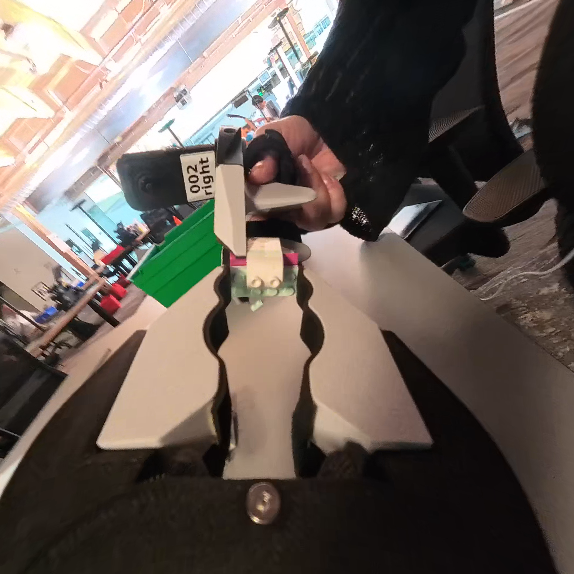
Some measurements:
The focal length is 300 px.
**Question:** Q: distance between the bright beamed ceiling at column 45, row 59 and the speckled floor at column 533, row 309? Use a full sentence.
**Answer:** The Euclidean distance from the bright beamed ceiling at column 45, row 59 to the speckled floor at column 533, row 309 measures 254.9 in.

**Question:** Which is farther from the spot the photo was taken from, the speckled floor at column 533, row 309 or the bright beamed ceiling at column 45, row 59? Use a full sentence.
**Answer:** Given the speckled floor at column 533, row 309 and the bright beamed ceiling at column 45, row 59, the farther one from the lens is the bright beamed ceiling.

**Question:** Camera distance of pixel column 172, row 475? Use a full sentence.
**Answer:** In this image, the depth of pixel column 172, row 475 is roughly 2.3 in.

